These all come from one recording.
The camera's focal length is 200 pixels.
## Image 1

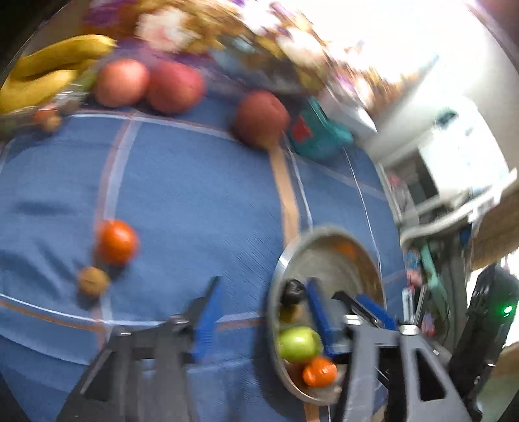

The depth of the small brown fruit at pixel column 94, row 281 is 4.4 inches.
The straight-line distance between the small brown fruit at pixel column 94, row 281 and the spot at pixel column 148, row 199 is 3.7 inches.
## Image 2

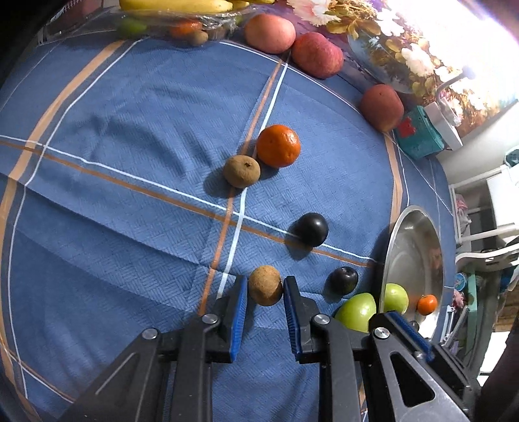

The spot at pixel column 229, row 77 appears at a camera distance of 6.5 inches.
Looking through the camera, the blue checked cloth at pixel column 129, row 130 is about 4.7 inches away.
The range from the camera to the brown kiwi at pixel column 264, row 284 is 4.6 inches.
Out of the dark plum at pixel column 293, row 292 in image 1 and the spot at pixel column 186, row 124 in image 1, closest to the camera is the dark plum at pixel column 293, row 292 in image 1.
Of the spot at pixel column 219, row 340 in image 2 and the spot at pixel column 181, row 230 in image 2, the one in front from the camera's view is the spot at pixel column 219, row 340 in image 2.
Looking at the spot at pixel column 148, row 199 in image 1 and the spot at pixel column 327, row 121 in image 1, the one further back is the spot at pixel column 327, row 121 in image 1.
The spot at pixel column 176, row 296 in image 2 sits 4.7 inches from the camera.
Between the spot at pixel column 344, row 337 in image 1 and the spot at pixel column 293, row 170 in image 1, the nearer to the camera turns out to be the spot at pixel column 344, row 337 in image 1.
